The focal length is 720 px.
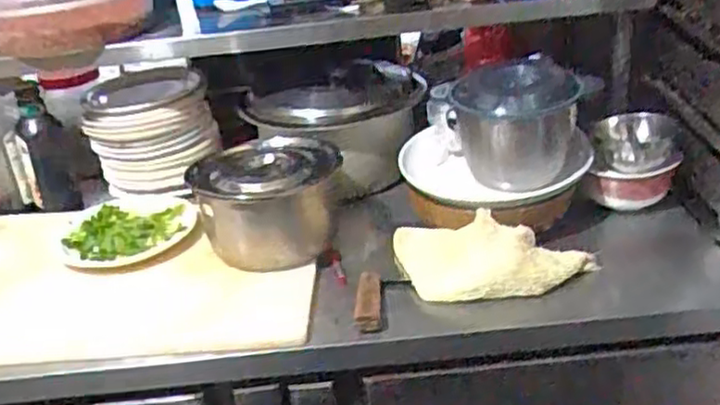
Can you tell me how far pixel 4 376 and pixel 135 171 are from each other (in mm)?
476

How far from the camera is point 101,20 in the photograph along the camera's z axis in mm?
1133

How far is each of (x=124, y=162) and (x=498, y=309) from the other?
71.3 cm

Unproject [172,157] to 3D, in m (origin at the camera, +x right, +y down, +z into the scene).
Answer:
(-0.324, -0.079, 1.249)

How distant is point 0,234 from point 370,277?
0.62 meters

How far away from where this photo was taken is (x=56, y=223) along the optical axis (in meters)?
1.16

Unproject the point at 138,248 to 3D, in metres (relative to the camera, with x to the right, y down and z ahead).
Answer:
(-0.336, 0.070, 1.094)

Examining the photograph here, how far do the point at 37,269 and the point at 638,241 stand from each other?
2.940 feet

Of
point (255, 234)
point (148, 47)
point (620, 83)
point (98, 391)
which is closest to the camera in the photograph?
point (98, 391)

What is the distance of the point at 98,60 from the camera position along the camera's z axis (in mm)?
1107

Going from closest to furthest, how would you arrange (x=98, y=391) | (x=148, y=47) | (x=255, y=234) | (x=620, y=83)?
(x=98, y=391) < (x=255, y=234) < (x=148, y=47) < (x=620, y=83)

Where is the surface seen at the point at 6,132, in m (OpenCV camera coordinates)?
(-0.583, -0.116, 1.184)

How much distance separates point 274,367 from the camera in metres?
0.90

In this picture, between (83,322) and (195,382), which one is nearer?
(195,382)

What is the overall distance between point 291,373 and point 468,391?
23.3 centimetres

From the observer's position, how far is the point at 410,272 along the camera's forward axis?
984mm

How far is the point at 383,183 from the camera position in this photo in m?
1.26

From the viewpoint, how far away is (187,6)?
133.6cm

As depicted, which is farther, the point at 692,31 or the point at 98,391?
the point at 692,31

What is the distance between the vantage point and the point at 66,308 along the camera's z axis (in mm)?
1057

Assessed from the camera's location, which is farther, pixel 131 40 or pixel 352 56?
pixel 352 56

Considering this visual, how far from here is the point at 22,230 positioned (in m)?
1.16

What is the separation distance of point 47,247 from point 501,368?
702 millimetres
